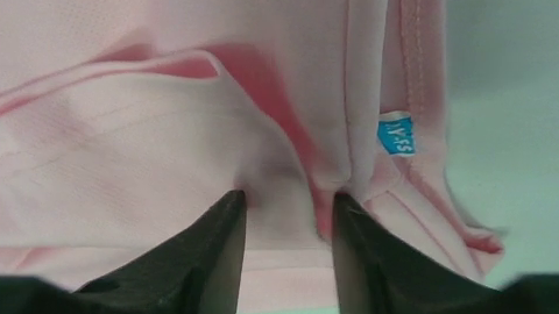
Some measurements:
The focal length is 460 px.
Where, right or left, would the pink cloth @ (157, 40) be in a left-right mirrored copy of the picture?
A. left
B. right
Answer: B.
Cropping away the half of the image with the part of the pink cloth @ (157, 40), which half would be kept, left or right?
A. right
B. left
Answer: A.
